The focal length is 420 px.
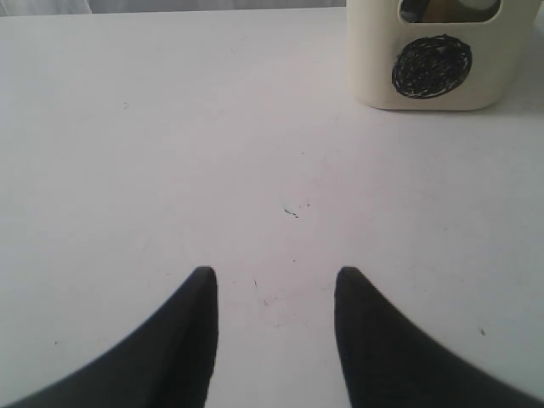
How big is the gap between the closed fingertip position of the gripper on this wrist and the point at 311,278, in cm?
16.2

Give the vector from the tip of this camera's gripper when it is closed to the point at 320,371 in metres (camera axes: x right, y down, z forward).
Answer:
(0.025, 0.071, 0.111)

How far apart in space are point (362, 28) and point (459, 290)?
230 millimetres

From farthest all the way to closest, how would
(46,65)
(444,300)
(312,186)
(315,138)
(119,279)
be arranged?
(46,65), (315,138), (312,186), (119,279), (444,300)

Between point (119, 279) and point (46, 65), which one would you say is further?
point (46, 65)

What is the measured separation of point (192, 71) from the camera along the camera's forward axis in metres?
0.518

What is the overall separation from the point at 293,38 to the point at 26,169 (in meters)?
0.367

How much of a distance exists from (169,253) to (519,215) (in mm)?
255

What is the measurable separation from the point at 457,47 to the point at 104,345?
35.0 cm

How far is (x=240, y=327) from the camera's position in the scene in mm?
253

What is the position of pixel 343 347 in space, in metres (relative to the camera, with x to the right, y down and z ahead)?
(0.019, 0.042, 0.108)

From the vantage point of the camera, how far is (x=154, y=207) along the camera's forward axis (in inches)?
13.27

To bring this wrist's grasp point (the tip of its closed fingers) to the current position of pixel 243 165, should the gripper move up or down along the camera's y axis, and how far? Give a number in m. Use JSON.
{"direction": "up", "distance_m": 0.049}

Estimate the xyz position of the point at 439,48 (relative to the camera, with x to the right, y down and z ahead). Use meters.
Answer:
(0.143, -0.117, 0.360)

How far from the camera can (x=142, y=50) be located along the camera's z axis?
1.897 feet

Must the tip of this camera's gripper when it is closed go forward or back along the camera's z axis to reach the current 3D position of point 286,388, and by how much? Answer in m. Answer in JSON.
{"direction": "forward", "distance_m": 0.106}

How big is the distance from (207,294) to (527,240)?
269mm

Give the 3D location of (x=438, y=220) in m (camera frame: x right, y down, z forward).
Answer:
(0.123, 0.026, 0.308)

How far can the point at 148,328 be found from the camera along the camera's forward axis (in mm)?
84

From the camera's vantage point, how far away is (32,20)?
0.698 metres

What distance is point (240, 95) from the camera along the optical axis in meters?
0.466

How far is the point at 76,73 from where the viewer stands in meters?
0.535

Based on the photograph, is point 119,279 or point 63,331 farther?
point 119,279

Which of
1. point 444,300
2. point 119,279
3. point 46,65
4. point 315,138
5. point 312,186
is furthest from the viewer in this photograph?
point 46,65

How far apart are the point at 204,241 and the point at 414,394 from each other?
0.835 ft

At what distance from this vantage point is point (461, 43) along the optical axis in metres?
0.355

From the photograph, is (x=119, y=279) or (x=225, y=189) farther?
(x=225, y=189)
